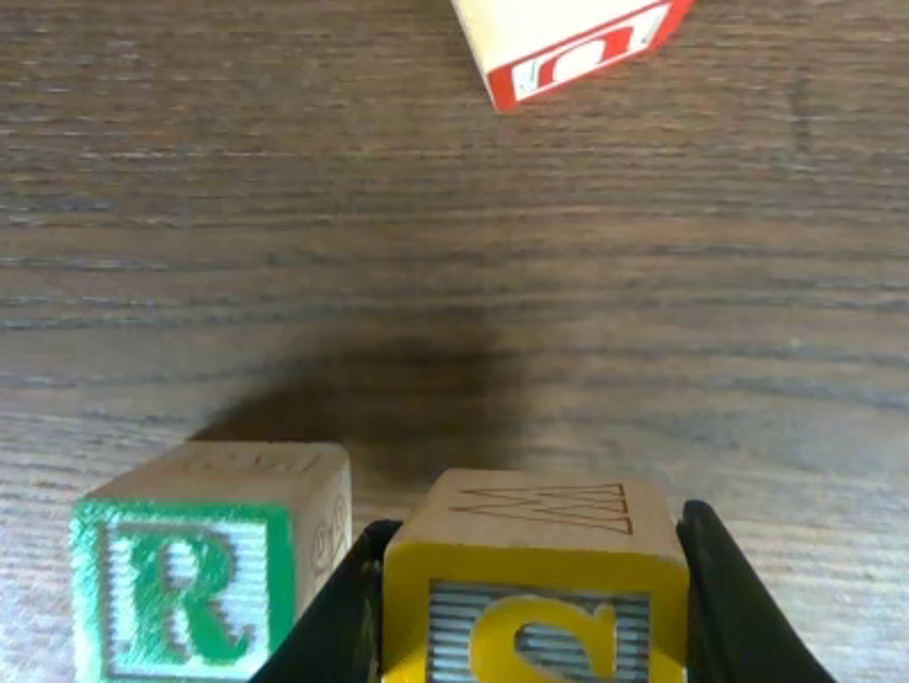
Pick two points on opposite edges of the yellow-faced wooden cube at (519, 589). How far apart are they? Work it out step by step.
Actual size ≈ 3.2 cm
Opposite edges: (384, 589), (686, 589)
Size in the image = 686 - 384 = 302 px
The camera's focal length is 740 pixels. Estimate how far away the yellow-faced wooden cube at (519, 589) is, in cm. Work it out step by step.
Distance from the camera = focal length × actual size / size in the image = 740 × 3.2 / 302 = 7.8 cm
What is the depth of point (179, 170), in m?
0.130
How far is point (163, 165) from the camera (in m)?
0.129
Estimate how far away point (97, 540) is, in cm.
10.0
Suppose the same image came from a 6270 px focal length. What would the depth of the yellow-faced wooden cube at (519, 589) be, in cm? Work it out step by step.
Distance from the camera = focal length × actual size / size in the image = 6270 × 3.2 / 302 = 66.4 cm
